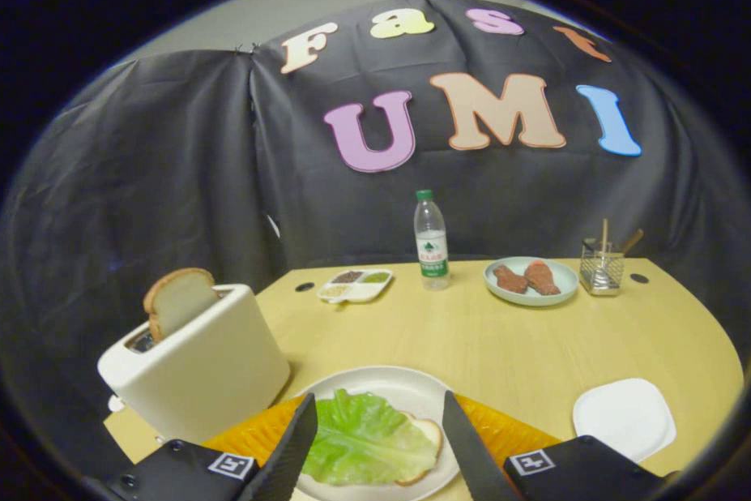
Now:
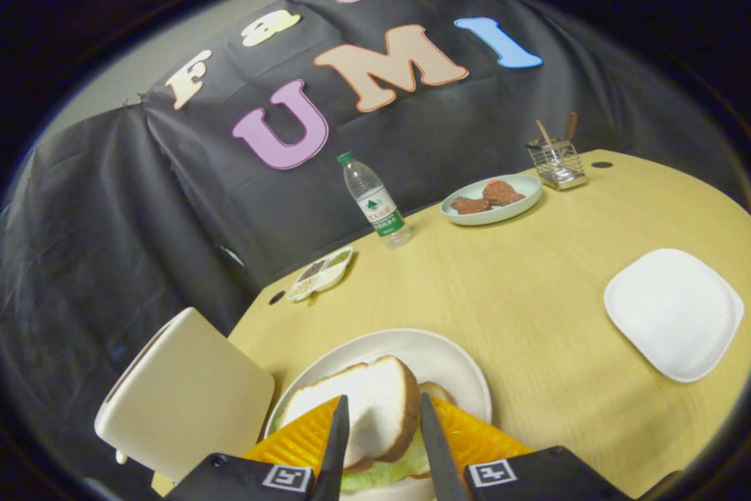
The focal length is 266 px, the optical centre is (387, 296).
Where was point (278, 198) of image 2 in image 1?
[342, 195]
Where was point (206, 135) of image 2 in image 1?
[299, 109]
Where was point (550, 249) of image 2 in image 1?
[557, 345]
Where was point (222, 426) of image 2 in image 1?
[235, 404]
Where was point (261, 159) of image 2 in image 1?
[340, 152]
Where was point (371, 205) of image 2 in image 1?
[428, 247]
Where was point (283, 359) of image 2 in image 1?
[302, 352]
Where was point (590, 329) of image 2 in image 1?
[554, 421]
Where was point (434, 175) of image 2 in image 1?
[490, 230]
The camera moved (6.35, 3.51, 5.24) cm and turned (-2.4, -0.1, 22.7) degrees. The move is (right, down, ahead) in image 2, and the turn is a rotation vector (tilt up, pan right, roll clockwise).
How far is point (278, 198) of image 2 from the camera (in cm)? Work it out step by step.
Match in image 1: (342, 195)
Lens distortion: too large to triangulate
Depth by eye ≈ 80.7 cm
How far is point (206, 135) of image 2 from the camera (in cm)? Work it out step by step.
Match in image 1: (299, 109)
Lens distortion: too large to triangulate
Depth by eye ≈ 63.8 cm
